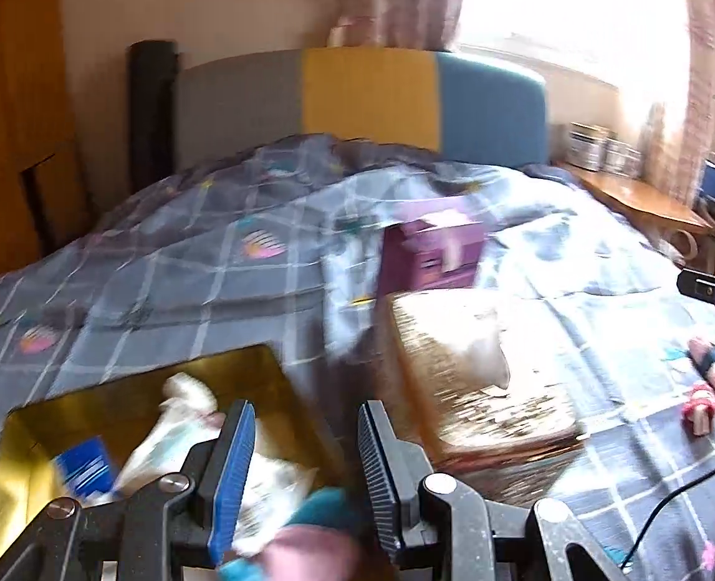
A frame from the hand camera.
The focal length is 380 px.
Give me the depth of the blue-and-pink plush near (289,565). Answer in a sentence.
I'd estimate 174 millimetres.
Give me the depth of the white wipes packet near (171,434). Answer in a sentence.
I'd estimate 239 millimetres.
Give me the depth of the spot at pixel (346,157). Answer in a sentence.
I'd estimate 998 millimetres.
